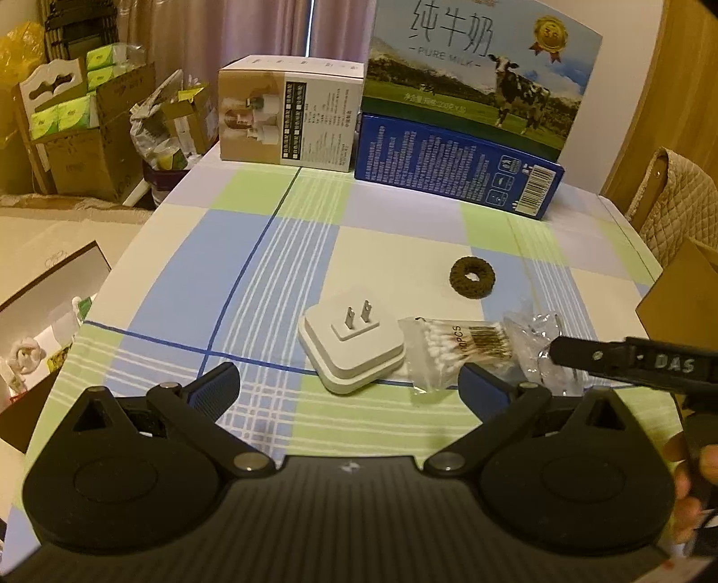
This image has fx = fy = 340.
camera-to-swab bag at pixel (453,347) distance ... 23 cm
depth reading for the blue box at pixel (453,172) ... 40 cm
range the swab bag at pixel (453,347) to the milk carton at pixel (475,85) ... 30 cm
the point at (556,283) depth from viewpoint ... 33 cm
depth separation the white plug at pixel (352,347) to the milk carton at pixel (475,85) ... 10 cm
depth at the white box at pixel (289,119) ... 38 cm
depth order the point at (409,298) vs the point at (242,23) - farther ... the point at (242,23)
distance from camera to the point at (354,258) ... 32 cm
